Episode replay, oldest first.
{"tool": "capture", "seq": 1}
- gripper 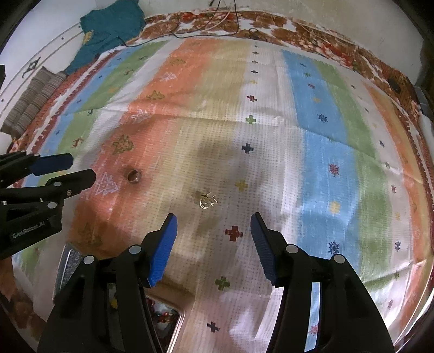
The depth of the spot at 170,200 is 20 cm.
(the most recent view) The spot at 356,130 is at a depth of 25 cm.
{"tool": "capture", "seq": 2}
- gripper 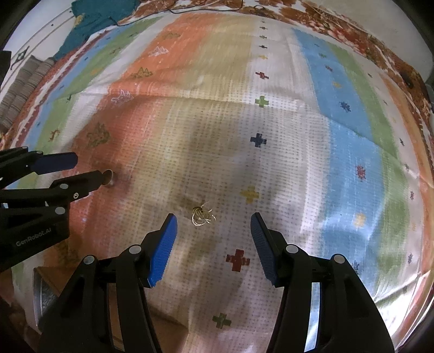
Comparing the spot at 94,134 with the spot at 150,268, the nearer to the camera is the spot at 150,268.
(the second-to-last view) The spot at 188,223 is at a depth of 19 cm.
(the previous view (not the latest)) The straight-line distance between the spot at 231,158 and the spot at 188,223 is 10 cm.
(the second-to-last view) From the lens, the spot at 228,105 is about 26 cm away.
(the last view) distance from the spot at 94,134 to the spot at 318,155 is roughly 27 cm
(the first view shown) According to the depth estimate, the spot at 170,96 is 28 cm from the camera.
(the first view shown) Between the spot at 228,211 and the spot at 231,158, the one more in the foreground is the spot at 228,211.
